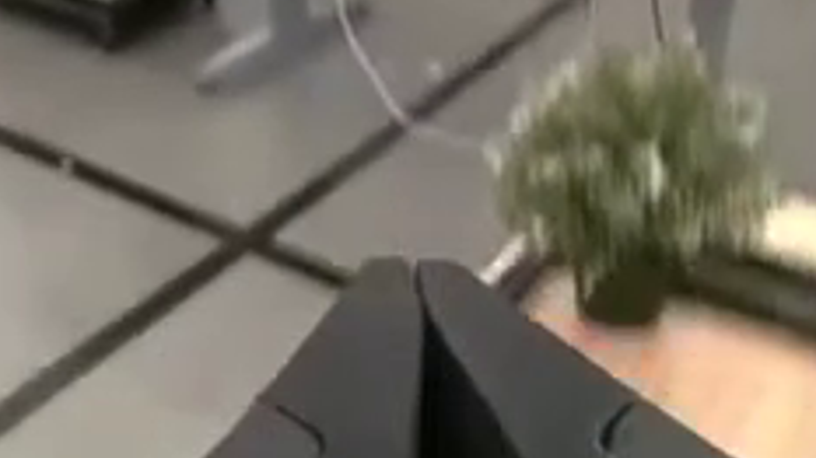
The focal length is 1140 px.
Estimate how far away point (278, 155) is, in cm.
279.7
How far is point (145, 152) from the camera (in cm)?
283.5
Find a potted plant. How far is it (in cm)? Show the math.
Pixel: (628, 162)
Edge pixels: (547, 252), (728, 92)
Apparent span = √((728 - 547)² + (252 - 92)²) = 242 px
Actual span ≈ 16.8 cm
Depth = focal length · actual span / apparent span = 1140 · 16.8 / 242 = 79.1 cm
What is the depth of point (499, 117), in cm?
292.9
